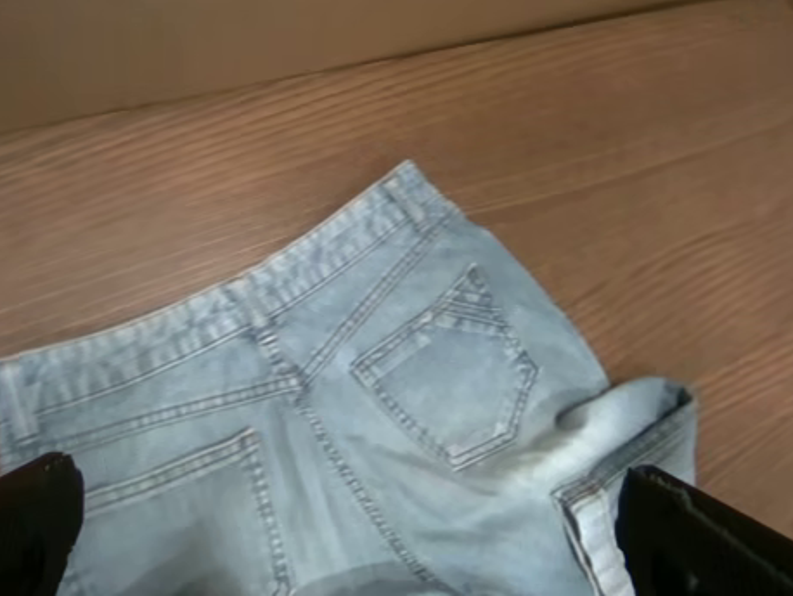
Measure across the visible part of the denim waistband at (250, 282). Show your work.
True size ≈ 34.0 cm
Opposite edges: (10, 399), (437, 191)
Apparent size = √((437 − 10)² + (399 − 191)²) = 475 px
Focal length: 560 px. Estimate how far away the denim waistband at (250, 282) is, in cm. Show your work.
Depth = focal length × true size / apparent size = 560 × 34.0 / 475 = 40.1 cm
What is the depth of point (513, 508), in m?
0.433
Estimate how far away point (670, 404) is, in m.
0.483
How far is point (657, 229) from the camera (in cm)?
55.8
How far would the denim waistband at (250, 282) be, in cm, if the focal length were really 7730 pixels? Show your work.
Depth = focal length × true size / apparent size = 7730 × 34.0 / 475 = 553.3 cm
